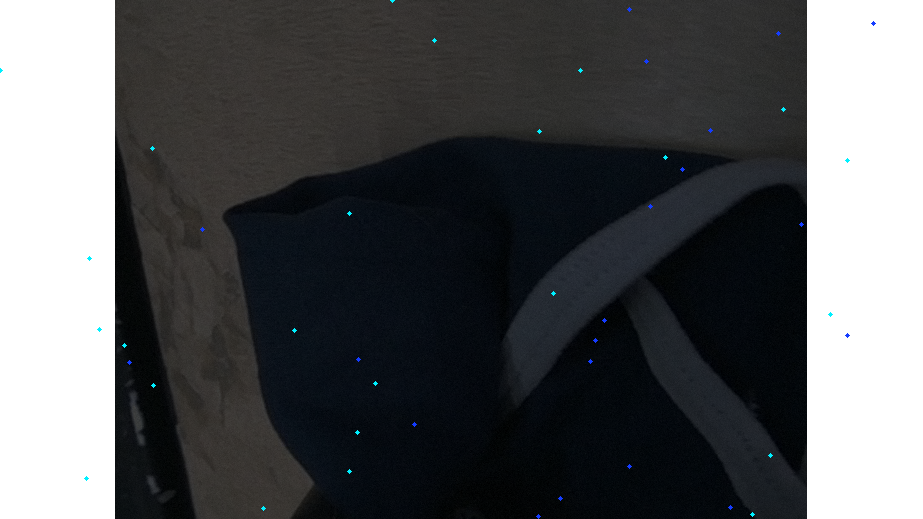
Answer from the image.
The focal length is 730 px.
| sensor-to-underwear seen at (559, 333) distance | 110 millimetres |
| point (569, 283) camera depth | 108 millimetres |
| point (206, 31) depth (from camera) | 159 millimetres |
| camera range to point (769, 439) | 106 millimetres |
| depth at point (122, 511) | 242 millimetres |
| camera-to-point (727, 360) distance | 109 millimetres |
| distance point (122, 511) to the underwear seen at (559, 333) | 203 millimetres |
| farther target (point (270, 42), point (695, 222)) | Point (270, 42) |
